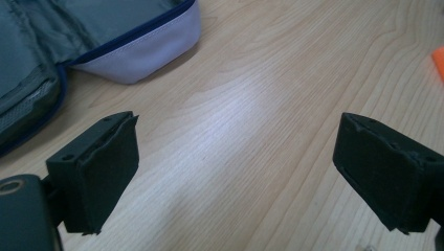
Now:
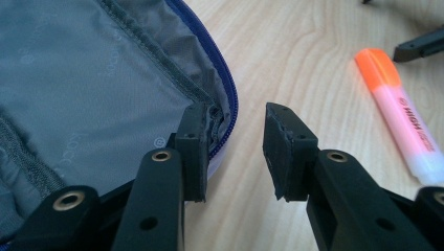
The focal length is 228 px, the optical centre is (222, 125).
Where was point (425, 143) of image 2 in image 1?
out of view
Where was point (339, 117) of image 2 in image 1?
[409, 96]
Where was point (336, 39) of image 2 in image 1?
[415, 38]
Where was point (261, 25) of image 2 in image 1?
[349, 22]
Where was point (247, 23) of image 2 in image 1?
[338, 20]
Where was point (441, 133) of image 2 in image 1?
out of view
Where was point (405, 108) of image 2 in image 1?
out of view
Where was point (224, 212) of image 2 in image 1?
[313, 138]
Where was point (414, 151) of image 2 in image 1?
out of view
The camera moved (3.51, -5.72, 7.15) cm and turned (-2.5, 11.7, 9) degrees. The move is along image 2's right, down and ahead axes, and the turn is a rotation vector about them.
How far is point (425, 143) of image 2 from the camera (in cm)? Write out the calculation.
Same point in image 1: out of view, so can't triangulate
Depth ~ 16.6 cm
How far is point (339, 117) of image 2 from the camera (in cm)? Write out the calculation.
Same point in image 1: (409, 96)
Lens distortion: small
With the camera's turn undone = (409, 96) rotated by (2.5, -11.7, -9) degrees = (336, 68)
Parallax in y = 68 - 117 = -49 px
Pixels from centre = 68 - 125 = -57 px
Depth = (focal length * move down - pixels from centre * move ahead) / parallax = (228 * (-5.72) - (-57) * 7.15) / (-49) = (-1304.16 - (-407.55)) / (-49) = -896.61 / (-49) = 18.3 cm
